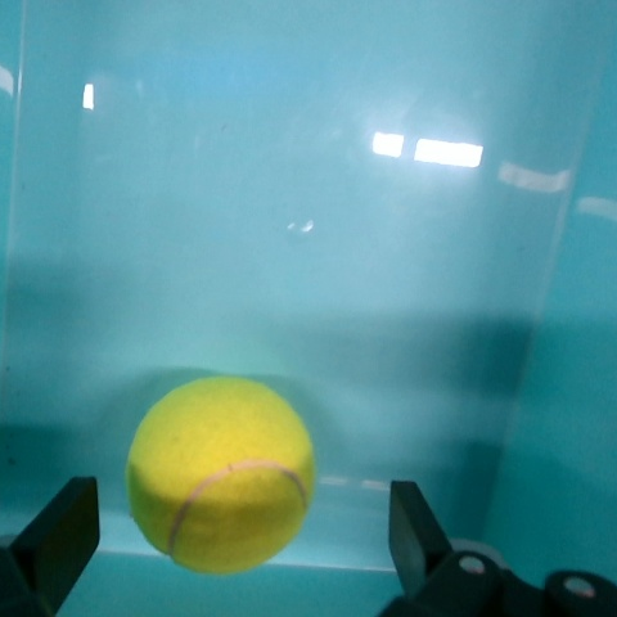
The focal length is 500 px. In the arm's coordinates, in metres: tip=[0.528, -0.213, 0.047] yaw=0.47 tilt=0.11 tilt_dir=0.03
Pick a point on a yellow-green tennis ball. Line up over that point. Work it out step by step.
Yellow-green tennis ball: at (221, 462)
Where the gripper would land: (248, 491)
Gap right in the picture ≈ -0.008 m
Gap up in the picture ≈ 0.014 m
Picture right, in the arm's axes = (cos(yaw), sin(yaw)) = (cos(0.47), sin(0.47)) = (0.892, 0.453)
Picture up, in the arm's axes = (-sin(yaw), cos(yaw)) = (-0.453, 0.892)
Move = gap right × picture right + gap up × picture up = -0.008 × (0.892, 0.453) + 0.014 × (-0.453, 0.892) = (-0.013, 0.009) m
Target = tip + move = (0.528, -0.213) + (-0.013, 0.009) = (0.515, -0.204) m
Distance to move = √((-0.013)² + 0.009²) = 0.016 m
Lined up before the move (within 0.02 m)? 0.016 < 0.02, so yes
